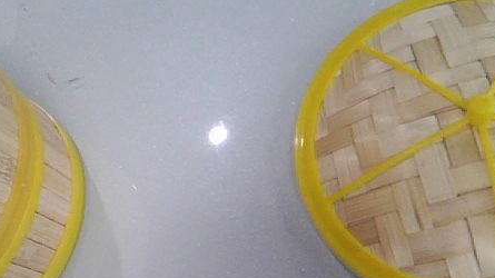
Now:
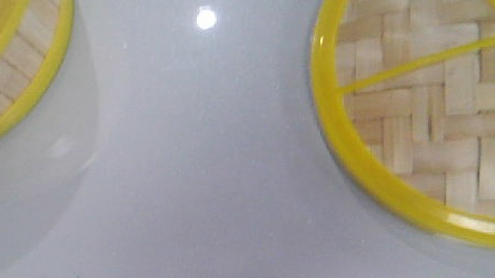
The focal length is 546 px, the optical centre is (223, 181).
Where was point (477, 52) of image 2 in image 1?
[441, 141]
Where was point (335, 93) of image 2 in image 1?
[325, 203]
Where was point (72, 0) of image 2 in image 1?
[82, 169]
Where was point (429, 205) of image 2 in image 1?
out of view
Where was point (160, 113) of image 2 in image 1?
[175, 253]
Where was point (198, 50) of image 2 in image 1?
[197, 188]
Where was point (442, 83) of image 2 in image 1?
[417, 175]
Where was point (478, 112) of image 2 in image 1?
[458, 195]
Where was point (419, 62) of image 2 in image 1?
[392, 161]
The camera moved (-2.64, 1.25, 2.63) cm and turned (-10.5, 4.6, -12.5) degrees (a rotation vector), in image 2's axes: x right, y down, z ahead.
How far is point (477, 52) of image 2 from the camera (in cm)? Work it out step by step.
Same point in image 1: (441, 141)
Lens distortion: small
Without the rotation = (441, 141) rotated by (10.5, -4.6, 12.5) degrees = (410, 85)
Disparity in x = 410 − 477 = -67 px
Pixels from centre = 410 − 223 = 187 px
Depth = (focal length × move right − pixels from centre × move ahead) ÷ disparity = (546 × (-2.64) − 187 × 2.63) ÷ (-67) = (-1441.44 − 491.81) ÷ (-67) = -1933.25 ÷ (-67) = 28.9 cm
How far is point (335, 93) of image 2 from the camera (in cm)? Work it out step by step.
Same point in image 1: (325, 203)
Lens distortion: small
Without the rotation = (325, 203) rotated by (10.5, -4.6, 12.5) degrees = (285, 120)
Disparity in x = 285 − 335 = -50 px
Pixels from centre = 285 − 223 = 62 px
Depth = (focal length × move right − pixels from centre × move ahead) ÷ disparity = (546 × (-2.64) − 62 × 2.63) ÷ (-50) = (-1441.44 − 163.06) ÷ (-50) = -1604.5 ÷ (-50) = 32.1 cm
